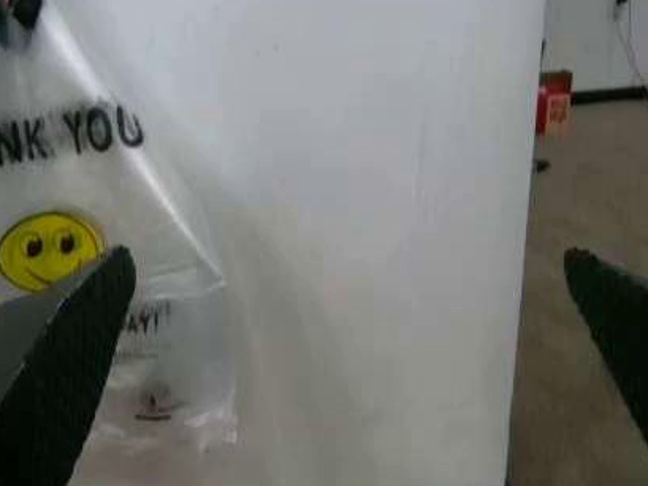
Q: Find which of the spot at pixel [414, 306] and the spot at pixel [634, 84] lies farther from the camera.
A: The spot at pixel [634, 84]
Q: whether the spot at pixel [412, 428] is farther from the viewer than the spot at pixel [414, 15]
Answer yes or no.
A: Yes
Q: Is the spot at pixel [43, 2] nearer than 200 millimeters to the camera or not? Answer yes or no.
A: No
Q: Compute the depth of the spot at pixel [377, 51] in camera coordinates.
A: Around 509 millimeters
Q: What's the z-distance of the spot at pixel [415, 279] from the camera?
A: Around 578 millimeters
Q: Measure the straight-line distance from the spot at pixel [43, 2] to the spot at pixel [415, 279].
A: Around 418 millimeters
